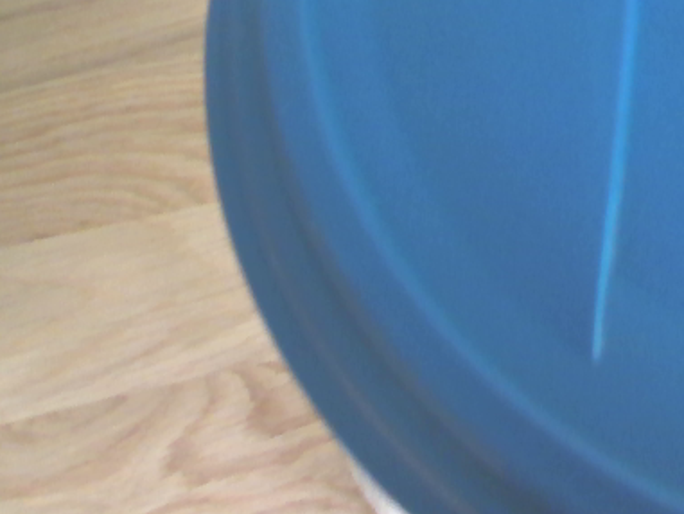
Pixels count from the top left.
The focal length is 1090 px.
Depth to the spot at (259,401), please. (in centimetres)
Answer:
32.8 centimetres
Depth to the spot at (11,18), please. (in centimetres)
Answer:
35.6 centimetres
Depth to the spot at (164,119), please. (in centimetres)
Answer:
35.0 centimetres
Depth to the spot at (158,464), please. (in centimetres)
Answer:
32.2 centimetres
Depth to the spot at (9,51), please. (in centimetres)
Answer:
35.3 centimetres
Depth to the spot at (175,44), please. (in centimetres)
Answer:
35.7 centimetres
